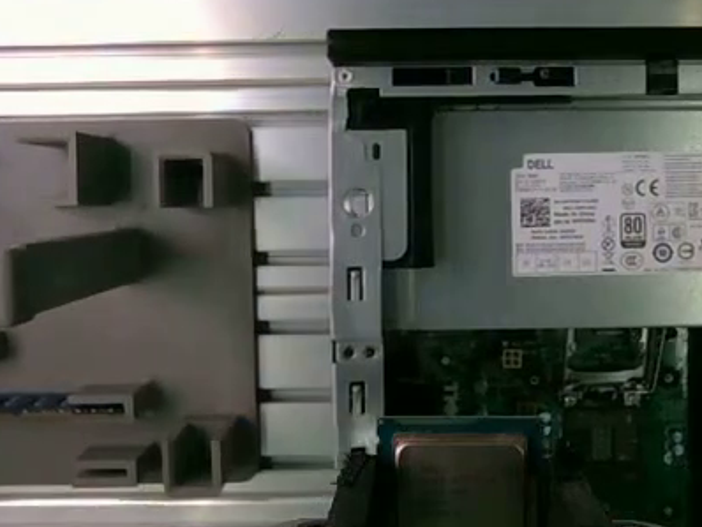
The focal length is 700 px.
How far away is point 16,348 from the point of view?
422 mm

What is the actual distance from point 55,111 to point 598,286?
32.4 centimetres

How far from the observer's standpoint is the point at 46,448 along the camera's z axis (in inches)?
16.82

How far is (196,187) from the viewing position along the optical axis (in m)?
0.390

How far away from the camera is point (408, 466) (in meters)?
0.156

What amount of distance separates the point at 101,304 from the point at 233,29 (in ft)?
0.570

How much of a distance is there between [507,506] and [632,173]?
0.431ft

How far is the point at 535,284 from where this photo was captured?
9.45 inches

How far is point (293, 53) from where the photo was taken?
0.395m

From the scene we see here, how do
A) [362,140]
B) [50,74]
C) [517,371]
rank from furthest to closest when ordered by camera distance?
[50,74] → [517,371] → [362,140]

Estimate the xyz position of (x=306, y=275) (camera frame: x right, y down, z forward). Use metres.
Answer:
(-0.025, 0.007, 0.409)

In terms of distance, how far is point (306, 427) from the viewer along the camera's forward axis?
0.419 m

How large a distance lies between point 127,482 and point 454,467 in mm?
293

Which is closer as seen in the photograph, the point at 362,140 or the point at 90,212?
the point at 362,140

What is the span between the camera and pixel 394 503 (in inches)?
6.16

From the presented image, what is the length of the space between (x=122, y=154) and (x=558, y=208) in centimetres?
26.6

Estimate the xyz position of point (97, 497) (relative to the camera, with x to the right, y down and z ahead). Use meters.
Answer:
(-0.146, 0.136, 0.431)

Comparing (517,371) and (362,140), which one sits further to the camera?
(517,371)

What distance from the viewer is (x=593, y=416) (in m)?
0.383

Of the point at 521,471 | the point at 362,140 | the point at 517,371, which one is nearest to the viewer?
the point at 521,471

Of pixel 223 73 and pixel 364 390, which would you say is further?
pixel 223 73

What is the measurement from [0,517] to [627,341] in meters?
0.376

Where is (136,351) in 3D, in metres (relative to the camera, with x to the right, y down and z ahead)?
(-0.121, 0.050, 0.415)
